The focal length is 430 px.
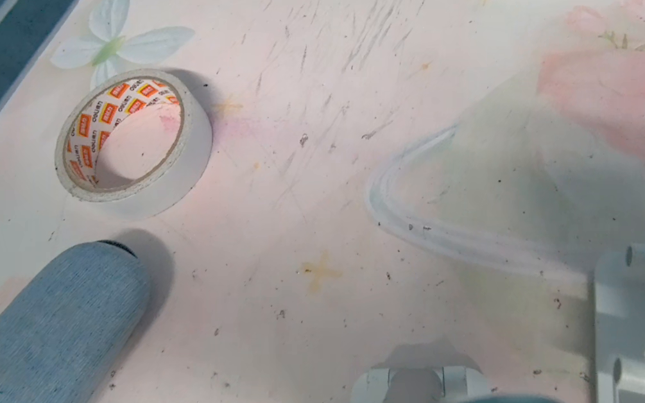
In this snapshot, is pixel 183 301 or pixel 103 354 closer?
pixel 103 354

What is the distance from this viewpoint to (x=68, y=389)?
23.4 centimetres

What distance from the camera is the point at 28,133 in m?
0.36

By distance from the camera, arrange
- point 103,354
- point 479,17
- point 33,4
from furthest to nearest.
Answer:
point 33,4
point 479,17
point 103,354

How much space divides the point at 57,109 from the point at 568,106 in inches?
14.30

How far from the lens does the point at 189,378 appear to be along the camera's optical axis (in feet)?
0.79

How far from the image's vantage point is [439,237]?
0.23m

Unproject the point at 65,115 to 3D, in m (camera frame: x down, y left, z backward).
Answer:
(-0.059, 0.185, -0.358)

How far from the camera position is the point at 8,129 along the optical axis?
36.8 centimetres

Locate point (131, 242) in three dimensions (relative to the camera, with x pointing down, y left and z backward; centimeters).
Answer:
(2.5, 11.5, -29.1)

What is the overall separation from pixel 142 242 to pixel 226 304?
0.240ft

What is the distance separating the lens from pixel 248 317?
246mm

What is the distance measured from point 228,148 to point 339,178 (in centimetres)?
8.1

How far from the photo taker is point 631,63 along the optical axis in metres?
0.24

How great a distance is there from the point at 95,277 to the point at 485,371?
208 mm

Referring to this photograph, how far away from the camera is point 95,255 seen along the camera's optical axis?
10.11 inches

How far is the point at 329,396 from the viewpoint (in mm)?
215

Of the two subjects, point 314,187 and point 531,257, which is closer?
point 531,257

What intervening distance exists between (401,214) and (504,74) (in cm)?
11.1

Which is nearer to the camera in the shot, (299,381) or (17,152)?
(299,381)

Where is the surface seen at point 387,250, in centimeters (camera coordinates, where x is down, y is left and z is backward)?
(2.7, -3.8, -23.8)

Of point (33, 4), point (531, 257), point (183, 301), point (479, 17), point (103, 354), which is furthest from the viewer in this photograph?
point (33, 4)

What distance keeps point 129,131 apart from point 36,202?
74mm
